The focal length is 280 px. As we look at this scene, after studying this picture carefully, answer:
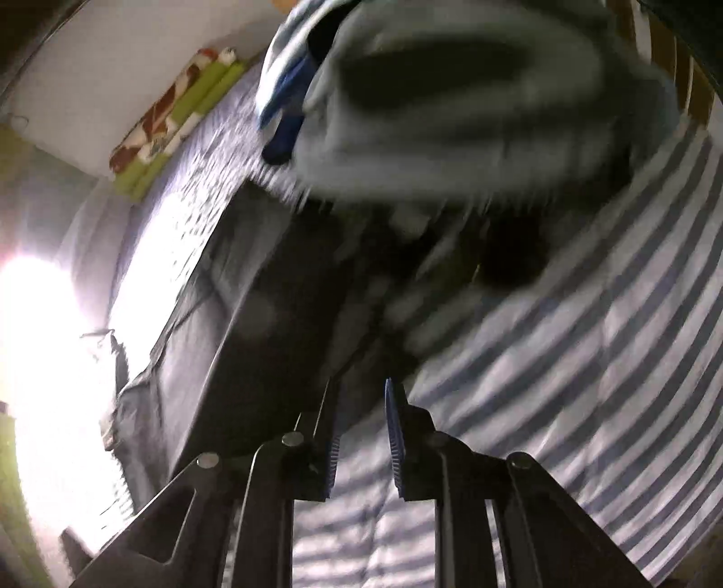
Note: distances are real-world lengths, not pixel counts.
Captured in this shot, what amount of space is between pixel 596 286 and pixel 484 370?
3.05 inches

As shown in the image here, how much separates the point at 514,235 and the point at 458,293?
4.8 cm

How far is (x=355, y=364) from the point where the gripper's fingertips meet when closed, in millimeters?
35

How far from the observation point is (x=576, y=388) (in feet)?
0.331

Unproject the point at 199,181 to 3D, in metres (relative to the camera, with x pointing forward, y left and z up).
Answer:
(0.440, 0.323, 0.258)

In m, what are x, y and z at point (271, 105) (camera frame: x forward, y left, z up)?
(0.153, 0.066, 0.150)

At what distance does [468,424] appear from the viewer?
0.407ft

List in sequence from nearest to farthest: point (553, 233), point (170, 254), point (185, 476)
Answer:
point (185, 476) < point (553, 233) < point (170, 254)

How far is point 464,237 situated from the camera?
0.150m

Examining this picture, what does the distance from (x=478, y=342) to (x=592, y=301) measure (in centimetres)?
6.8

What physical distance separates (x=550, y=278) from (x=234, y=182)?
389 millimetres

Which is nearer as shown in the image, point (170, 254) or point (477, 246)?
point (477, 246)

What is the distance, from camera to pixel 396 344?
0.509 ft

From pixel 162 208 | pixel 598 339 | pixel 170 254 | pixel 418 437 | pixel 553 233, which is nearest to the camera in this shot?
pixel 418 437

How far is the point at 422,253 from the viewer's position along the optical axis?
0.161 meters

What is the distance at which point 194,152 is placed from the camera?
591 millimetres

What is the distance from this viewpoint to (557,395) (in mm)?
105

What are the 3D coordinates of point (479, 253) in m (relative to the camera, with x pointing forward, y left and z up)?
(0.144, -0.066, 0.032)

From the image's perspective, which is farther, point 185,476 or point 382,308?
point 382,308

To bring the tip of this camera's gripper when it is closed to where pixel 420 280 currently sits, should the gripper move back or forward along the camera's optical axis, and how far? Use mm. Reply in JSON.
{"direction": "forward", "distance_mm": 28}

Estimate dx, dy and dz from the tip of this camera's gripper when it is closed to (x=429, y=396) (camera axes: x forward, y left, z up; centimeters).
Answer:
(0.9, -3.5, -0.9)

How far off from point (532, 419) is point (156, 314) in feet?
1.671

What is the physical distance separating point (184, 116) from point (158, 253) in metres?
0.756

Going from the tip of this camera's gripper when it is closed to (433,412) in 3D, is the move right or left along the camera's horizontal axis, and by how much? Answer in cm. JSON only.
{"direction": "right", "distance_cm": 3.6}

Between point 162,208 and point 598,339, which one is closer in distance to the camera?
point 598,339

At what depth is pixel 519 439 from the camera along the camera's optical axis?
108 millimetres

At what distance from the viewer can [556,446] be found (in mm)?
98
